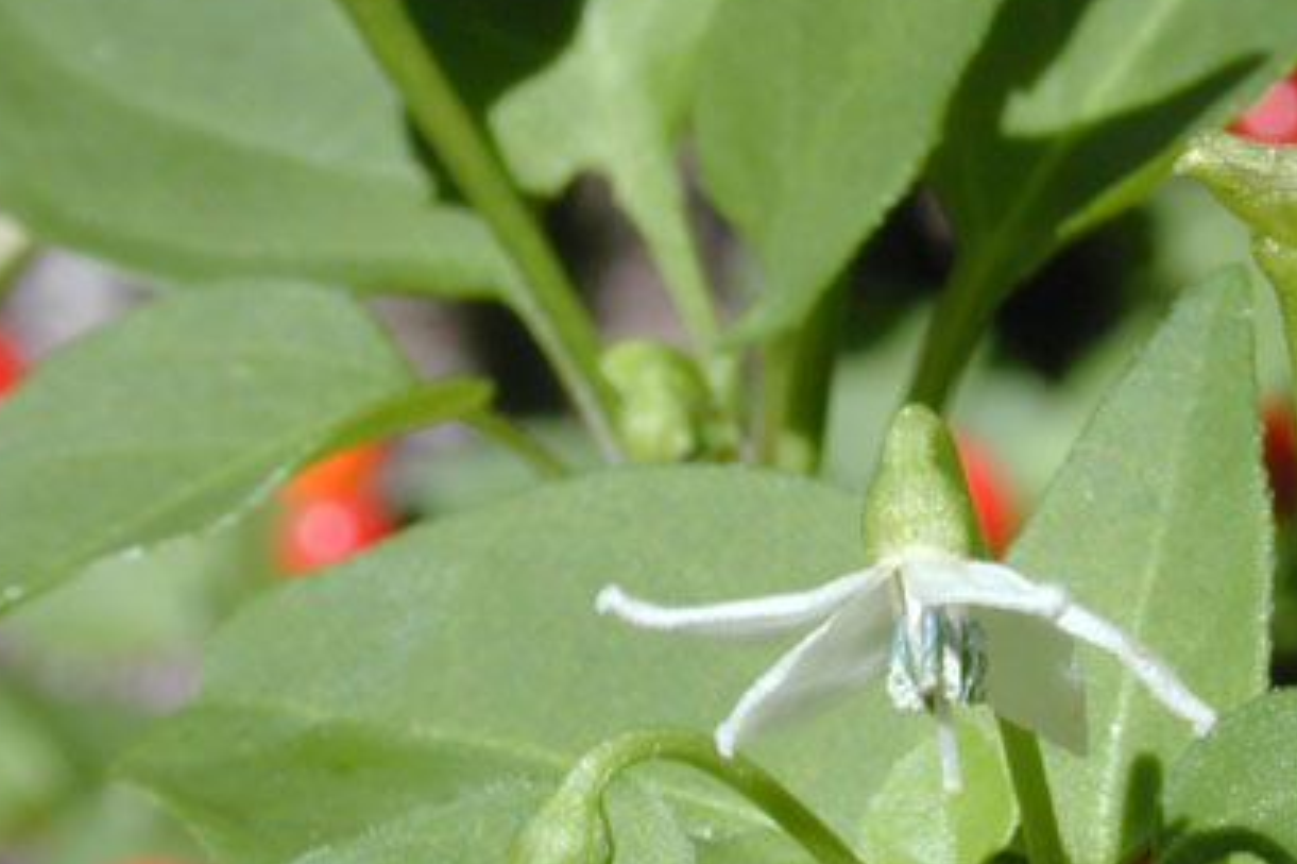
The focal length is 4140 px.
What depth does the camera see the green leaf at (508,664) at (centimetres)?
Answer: about 8.8 centimetres
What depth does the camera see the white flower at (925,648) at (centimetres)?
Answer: about 7.5 centimetres
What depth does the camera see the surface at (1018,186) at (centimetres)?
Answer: about 10.0 centimetres
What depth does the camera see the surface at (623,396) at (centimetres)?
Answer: about 9.9 centimetres
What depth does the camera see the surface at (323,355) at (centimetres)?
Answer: about 9.7 centimetres
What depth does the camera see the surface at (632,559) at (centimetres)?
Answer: about 8.7 centimetres
